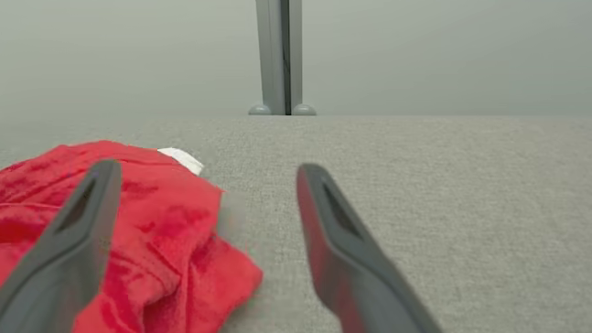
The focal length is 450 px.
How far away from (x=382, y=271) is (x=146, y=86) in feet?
2.294

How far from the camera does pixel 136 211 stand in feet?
0.759

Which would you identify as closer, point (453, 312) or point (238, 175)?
point (453, 312)

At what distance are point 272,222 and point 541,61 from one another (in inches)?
21.03

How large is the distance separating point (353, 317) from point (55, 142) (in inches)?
15.07

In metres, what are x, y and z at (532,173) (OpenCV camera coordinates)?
(0.153, 0.004, 0.324)

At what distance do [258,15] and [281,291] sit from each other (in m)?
0.502

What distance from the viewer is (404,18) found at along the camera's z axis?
2.068ft

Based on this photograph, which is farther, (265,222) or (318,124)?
(318,124)

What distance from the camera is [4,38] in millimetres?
682

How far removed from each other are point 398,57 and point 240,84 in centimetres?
23.4

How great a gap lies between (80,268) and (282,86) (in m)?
0.642

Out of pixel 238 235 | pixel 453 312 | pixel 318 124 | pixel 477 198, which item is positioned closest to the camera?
pixel 453 312

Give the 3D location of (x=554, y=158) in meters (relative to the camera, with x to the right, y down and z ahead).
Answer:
(0.177, -0.006, 0.343)

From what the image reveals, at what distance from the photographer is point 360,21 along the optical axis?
2.084ft

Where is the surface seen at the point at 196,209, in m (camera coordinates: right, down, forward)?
(-0.054, 0.023, 0.238)

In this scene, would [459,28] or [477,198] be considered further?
[459,28]

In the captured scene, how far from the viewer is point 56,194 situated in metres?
0.225

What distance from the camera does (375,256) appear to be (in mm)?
82

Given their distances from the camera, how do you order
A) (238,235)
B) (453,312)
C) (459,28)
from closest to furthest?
(453,312) → (238,235) → (459,28)

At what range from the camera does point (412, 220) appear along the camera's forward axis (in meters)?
0.277

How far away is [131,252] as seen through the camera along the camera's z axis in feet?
0.679

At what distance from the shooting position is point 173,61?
0.684m
